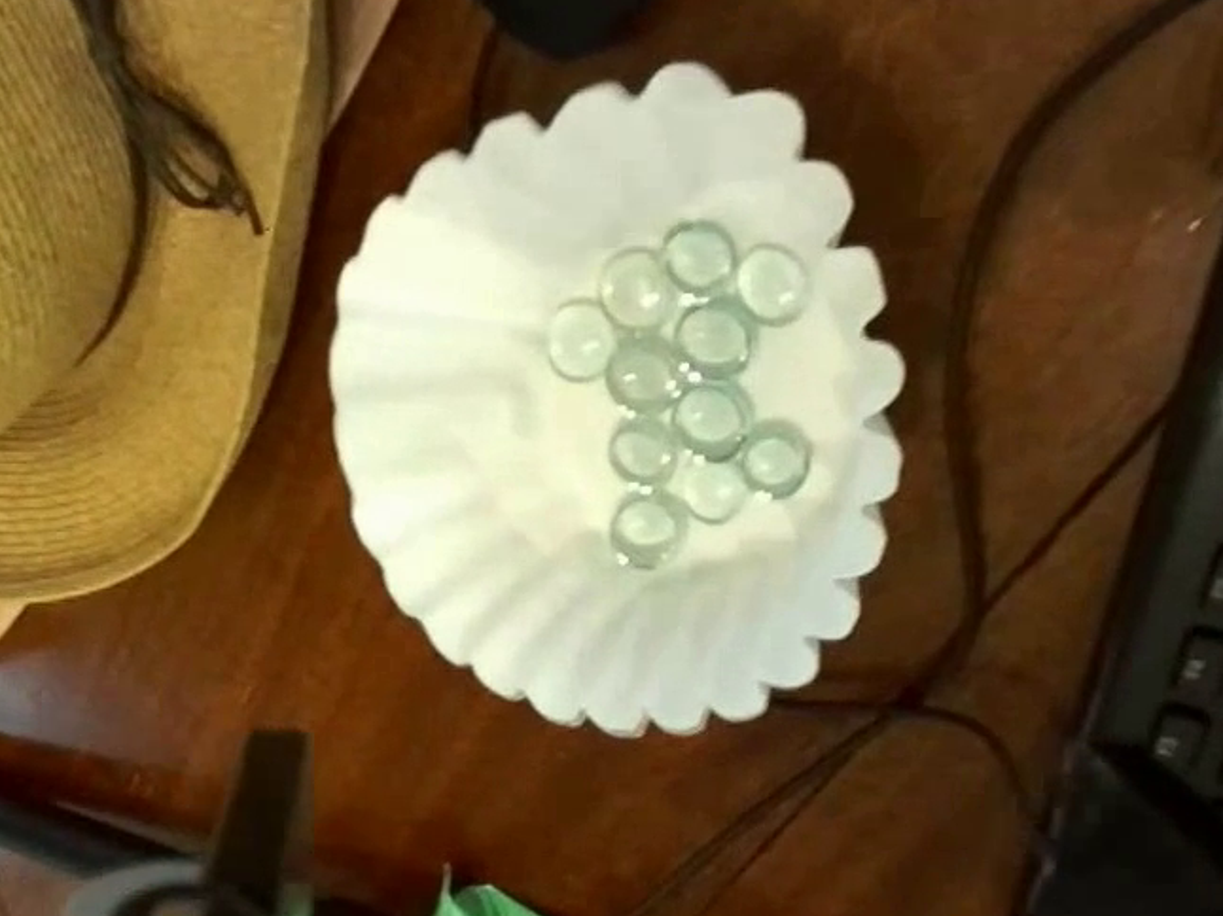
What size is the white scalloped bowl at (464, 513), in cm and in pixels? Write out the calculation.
Real span ≈ 14.2 cm
Edges: (551, 122), (697, 731)
Span in the image = sqrt((697 - 551)^2 + (731 - 122)^2) = 626 px
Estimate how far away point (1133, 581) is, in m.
0.297
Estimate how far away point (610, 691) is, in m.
0.343
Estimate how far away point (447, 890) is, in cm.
47.2
